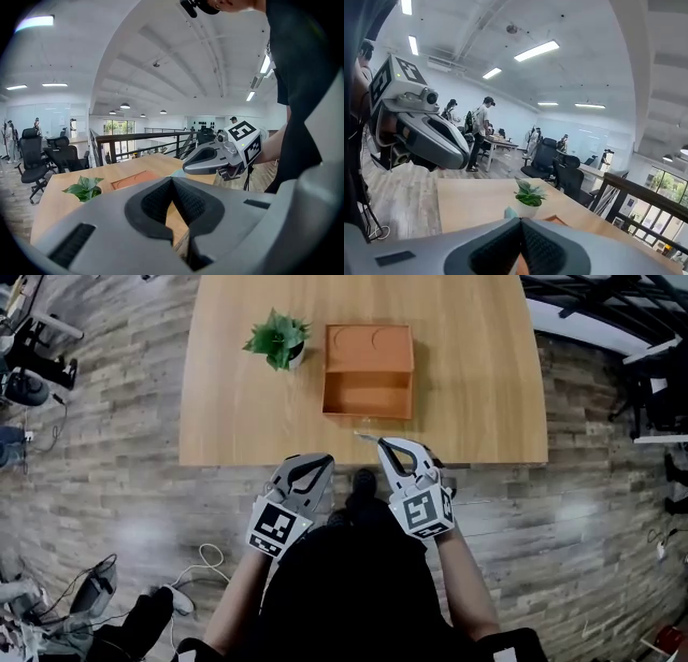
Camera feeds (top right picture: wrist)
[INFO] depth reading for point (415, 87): 0.15m
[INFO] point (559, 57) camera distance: 3.32m
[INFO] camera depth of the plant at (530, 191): 0.44m
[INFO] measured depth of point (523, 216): 0.41m
